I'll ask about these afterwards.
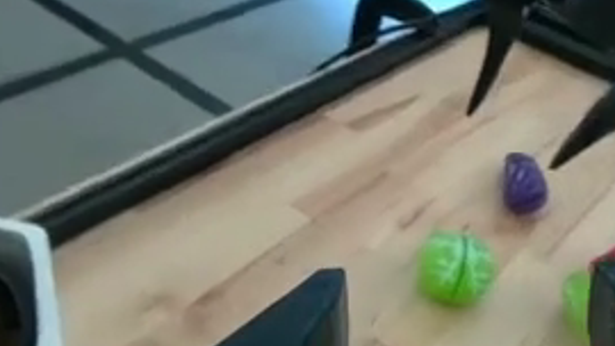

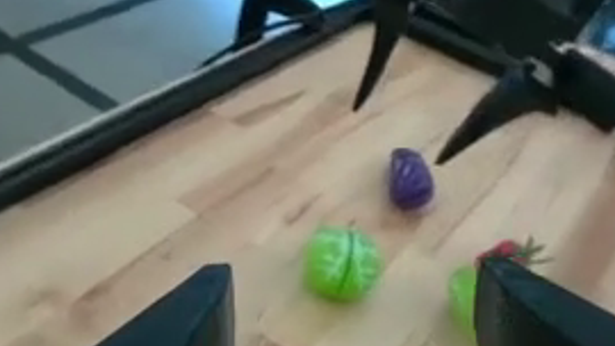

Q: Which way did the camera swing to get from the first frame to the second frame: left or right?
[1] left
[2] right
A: 2
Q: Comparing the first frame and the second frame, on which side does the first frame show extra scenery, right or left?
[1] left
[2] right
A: 1
